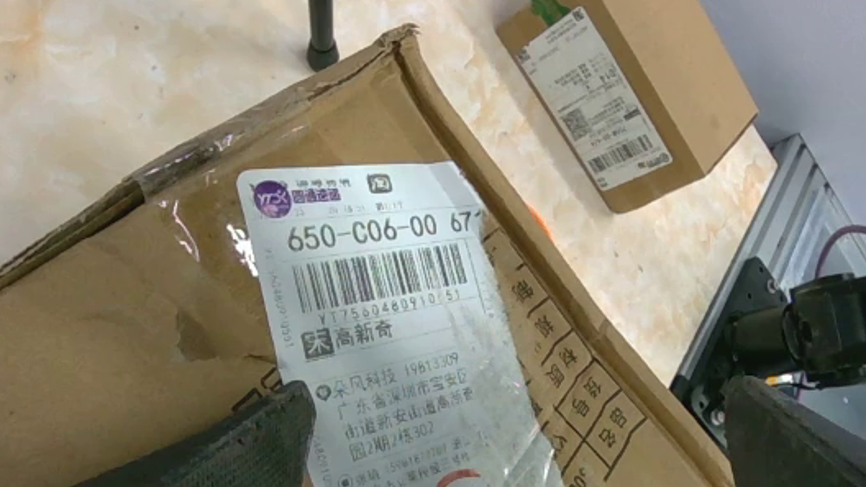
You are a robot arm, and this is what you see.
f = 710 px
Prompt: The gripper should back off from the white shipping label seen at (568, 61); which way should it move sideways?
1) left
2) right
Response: 1) left

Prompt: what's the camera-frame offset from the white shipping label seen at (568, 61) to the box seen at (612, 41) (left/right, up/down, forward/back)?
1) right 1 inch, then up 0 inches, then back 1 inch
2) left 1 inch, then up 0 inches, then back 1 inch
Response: 1) right 1 inch, then up 0 inches, then back 1 inch

